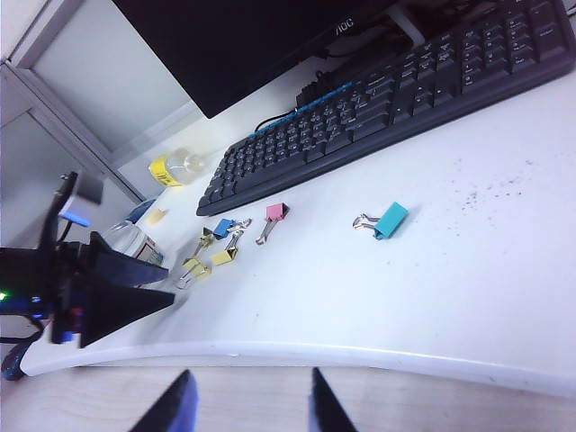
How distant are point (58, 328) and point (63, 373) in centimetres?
34.4

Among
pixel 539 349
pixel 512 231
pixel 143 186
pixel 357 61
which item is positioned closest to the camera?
pixel 539 349

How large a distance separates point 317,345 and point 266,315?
2.56 inches

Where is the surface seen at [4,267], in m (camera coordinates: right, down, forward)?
(-0.233, 0.043, 0.331)

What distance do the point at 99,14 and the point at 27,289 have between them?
0.577 metres

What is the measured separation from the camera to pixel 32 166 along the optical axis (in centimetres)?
88.4

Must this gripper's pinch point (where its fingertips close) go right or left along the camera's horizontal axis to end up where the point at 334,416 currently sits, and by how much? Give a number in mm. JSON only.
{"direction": "right", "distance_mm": 17}

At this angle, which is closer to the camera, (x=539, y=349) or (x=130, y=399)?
(x=539, y=349)

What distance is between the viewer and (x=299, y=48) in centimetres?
50.6

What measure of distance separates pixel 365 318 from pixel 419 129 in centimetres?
19.3

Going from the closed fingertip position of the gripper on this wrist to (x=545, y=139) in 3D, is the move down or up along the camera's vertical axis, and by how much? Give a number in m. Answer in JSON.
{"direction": "up", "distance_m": 0.086}

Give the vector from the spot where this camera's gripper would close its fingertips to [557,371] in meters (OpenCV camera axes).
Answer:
(0.115, 0.025, 0.068)

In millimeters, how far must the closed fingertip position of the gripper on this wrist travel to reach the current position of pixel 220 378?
310

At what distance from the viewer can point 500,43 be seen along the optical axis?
346 mm

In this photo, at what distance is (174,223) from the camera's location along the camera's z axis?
63.0 cm

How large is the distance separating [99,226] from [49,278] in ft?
2.161

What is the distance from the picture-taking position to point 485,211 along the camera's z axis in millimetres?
251

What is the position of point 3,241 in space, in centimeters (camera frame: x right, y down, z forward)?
(-57.6, 5.4, 81.5)

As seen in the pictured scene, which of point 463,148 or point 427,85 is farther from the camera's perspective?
point 427,85

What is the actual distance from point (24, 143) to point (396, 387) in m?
0.924

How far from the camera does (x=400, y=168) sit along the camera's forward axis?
34.8cm

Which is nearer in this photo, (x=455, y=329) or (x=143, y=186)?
(x=455, y=329)

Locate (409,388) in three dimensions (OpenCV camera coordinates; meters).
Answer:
(0.073, 0.109, 0.258)

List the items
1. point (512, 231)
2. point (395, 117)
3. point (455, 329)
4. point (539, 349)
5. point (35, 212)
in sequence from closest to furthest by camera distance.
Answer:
point (539, 349), point (455, 329), point (512, 231), point (395, 117), point (35, 212)

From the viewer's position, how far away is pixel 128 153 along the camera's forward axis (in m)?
0.933

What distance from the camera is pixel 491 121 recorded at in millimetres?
318

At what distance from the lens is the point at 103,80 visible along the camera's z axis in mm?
823
